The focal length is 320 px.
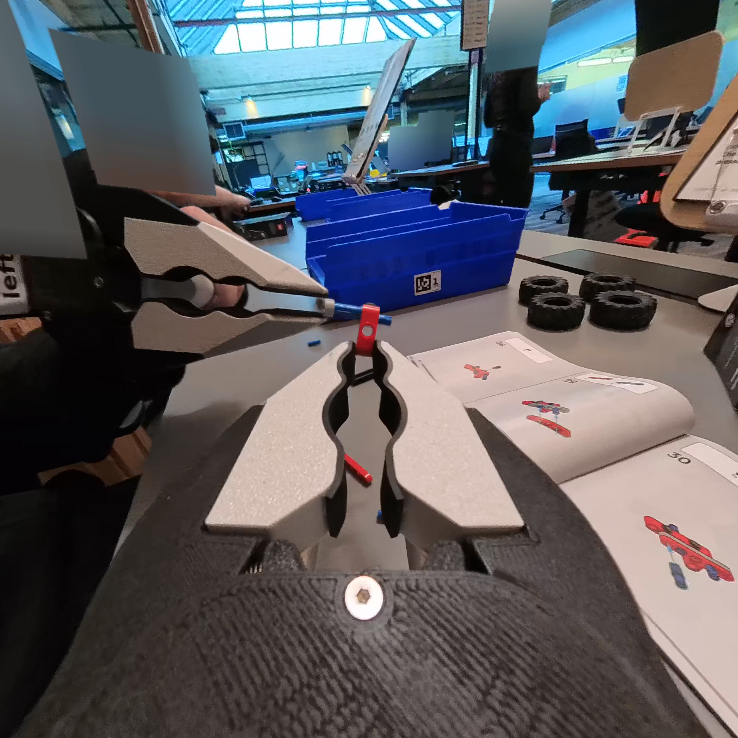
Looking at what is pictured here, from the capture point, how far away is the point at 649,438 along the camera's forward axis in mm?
205

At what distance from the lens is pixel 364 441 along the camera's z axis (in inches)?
9.76

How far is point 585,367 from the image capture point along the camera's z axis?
29.7cm

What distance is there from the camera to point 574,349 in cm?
32.5

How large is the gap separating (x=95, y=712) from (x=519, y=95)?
8.871 feet

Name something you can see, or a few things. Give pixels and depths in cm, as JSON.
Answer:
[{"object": "red axle", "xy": [358, 470], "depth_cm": 21.5}, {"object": "small red connector", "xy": [367, 329], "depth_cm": 15.0}, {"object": "open instruction booklet", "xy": [561, 409], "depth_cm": 21.7}]

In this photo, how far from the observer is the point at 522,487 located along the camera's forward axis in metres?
0.07

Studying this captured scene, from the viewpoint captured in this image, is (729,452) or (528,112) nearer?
(729,452)

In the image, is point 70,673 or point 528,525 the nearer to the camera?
point 70,673

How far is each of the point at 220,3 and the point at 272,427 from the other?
22.846 feet

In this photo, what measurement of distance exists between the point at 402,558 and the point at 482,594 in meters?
0.14

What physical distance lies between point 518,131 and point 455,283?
2.30 m

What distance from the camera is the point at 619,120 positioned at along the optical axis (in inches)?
183.12

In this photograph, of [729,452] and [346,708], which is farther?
[729,452]

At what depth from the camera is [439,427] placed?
0.09 meters

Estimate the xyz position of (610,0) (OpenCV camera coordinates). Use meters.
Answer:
(3.488, -5.316, 4.842)

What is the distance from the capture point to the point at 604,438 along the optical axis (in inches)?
7.86

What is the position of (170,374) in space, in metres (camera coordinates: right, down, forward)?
(-0.152, 0.005, 0.243)
